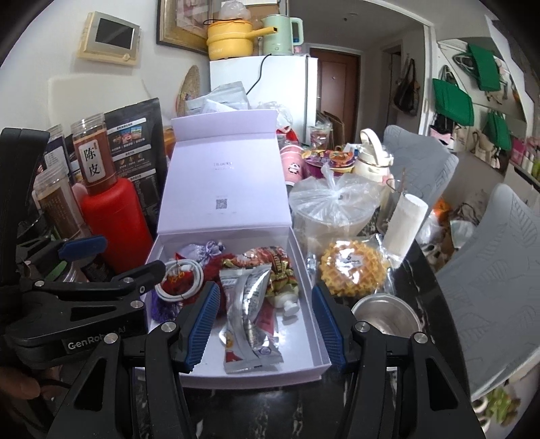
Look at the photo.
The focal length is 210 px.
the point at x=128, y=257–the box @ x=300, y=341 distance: 0.291 m
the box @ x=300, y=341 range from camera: 0.230 m
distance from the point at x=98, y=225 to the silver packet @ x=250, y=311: 0.251 m
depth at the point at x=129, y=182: 0.273 m
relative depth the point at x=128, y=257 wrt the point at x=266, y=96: -0.535 m
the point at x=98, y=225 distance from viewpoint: 0.234 m
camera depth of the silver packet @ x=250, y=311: 0.199 m
